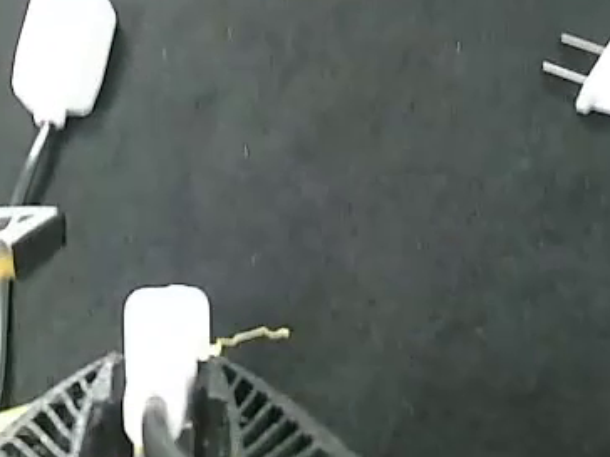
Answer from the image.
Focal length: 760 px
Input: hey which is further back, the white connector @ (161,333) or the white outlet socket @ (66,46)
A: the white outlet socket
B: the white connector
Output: A: the white outlet socket
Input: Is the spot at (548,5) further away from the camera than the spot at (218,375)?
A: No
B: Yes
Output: B: Yes
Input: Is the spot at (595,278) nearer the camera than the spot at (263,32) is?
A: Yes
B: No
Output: A: Yes
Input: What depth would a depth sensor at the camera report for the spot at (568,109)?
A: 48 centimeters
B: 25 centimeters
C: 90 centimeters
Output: B: 25 centimeters
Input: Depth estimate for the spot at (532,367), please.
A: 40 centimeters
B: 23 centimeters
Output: B: 23 centimeters
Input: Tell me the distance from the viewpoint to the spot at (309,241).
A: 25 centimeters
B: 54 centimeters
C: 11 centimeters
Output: A: 25 centimeters
